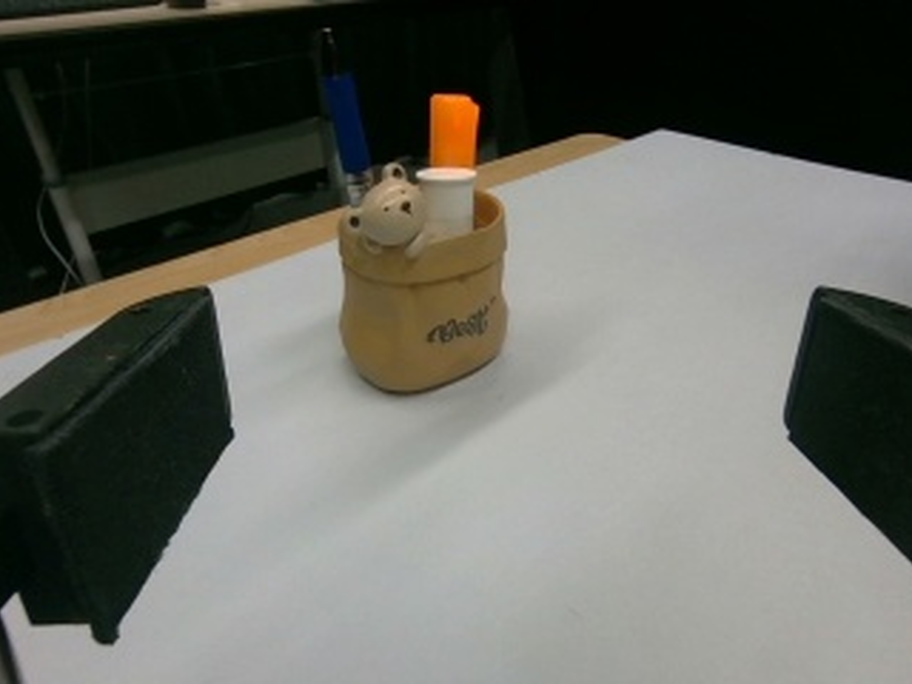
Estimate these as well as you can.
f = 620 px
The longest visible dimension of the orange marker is 3.2 centimetres.
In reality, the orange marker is 2.0 centimetres wide.
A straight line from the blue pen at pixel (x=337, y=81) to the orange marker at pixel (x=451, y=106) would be 6.0 centimetres long.
